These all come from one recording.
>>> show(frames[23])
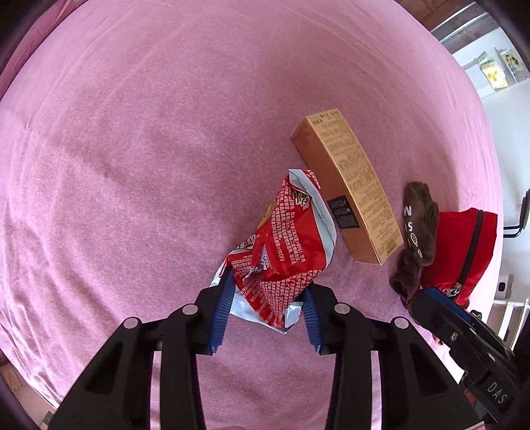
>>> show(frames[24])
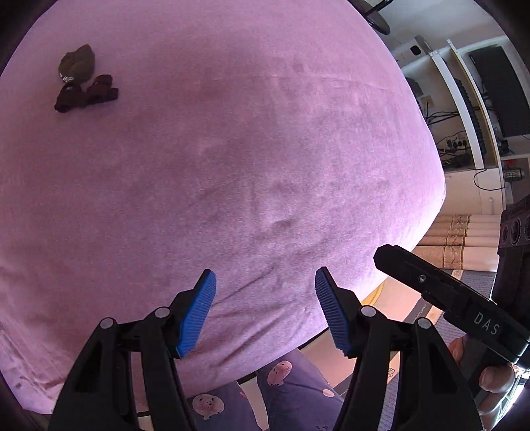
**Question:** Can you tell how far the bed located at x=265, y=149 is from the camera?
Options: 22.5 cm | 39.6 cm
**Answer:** 22.5 cm

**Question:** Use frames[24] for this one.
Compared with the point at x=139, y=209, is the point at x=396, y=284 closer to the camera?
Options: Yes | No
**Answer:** No

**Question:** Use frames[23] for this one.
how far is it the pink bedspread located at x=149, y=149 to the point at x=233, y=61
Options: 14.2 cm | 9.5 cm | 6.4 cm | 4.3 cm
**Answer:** 14.2 cm

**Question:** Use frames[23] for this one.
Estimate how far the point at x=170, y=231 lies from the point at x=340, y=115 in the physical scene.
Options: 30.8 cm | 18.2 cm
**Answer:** 18.2 cm

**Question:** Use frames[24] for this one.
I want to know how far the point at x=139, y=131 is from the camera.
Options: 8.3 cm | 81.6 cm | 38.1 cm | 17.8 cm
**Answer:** 17.8 cm

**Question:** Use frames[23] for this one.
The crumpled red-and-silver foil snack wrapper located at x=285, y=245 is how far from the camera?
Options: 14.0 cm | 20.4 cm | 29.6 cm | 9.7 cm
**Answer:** 9.7 cm

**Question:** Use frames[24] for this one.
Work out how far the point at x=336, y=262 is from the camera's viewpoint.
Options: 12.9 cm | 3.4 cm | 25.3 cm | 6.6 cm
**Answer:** 25.3 cm

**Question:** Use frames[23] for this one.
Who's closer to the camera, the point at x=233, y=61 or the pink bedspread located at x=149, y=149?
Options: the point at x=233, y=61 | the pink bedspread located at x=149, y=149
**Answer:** the pink bedspread located at x=149, y=149

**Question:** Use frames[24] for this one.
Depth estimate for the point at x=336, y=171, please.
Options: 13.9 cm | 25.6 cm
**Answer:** 25.6 cm

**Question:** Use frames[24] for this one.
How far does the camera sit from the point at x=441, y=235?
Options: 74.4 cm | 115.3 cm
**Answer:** 74.4 cm

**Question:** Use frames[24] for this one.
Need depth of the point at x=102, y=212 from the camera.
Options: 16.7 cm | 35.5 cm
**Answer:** 16.7 cm

